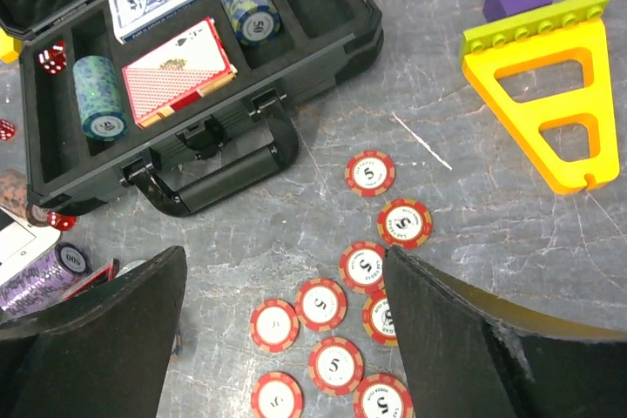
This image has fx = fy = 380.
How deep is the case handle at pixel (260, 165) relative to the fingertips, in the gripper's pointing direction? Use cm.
Estimated 14.6cm.

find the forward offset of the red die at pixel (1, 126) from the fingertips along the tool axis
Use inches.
Around 10.5in forward.

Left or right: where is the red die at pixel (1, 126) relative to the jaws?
Looks like left.

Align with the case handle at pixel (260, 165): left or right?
For the case handle at pixel (260, 165), it's left.

